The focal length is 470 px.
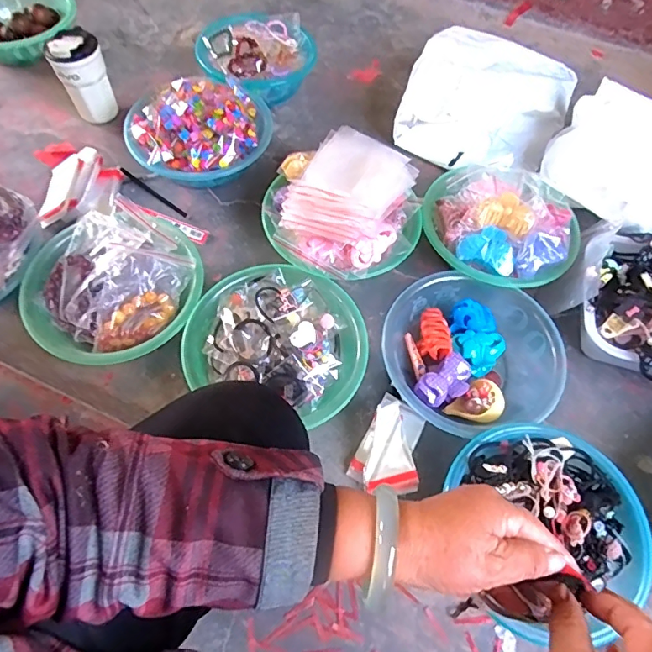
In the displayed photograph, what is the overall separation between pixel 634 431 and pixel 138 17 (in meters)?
1.241

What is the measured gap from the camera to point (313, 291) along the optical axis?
66.2cm

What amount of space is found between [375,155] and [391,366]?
328 millimetres

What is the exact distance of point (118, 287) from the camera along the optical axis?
0.640 meters

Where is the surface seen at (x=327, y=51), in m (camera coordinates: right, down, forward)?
(0.003, -0.582, 1.000)

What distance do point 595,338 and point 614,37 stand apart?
2.774ft

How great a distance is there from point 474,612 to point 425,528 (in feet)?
1.780

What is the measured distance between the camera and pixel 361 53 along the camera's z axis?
1020mm

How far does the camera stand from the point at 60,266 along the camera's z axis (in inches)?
26.49

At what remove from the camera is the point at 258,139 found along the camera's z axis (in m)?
0.793

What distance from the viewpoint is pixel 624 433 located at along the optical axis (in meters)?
0.658

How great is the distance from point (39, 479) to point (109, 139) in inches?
30.65

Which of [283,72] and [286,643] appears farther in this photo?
[283,72]

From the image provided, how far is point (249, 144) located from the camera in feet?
2.537

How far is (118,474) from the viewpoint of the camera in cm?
27.6

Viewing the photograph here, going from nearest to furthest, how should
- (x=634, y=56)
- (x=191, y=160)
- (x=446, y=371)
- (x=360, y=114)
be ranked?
(x=446, y=371)
(x=191, y=160)
(x=360, y=114)
(x=634, y=56)

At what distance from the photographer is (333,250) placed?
67.3 centimetres

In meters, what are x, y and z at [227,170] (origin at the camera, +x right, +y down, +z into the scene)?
(-0.158, -0.250, 0.757)

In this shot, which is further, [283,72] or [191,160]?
[283,72]

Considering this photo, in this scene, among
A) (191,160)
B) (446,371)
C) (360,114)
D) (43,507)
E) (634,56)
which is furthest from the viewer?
(634,56)

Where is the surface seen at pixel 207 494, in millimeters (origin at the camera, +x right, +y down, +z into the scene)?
(-70, 100, 279)

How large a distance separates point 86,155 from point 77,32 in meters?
0.196

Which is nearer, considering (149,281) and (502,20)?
(149,281)
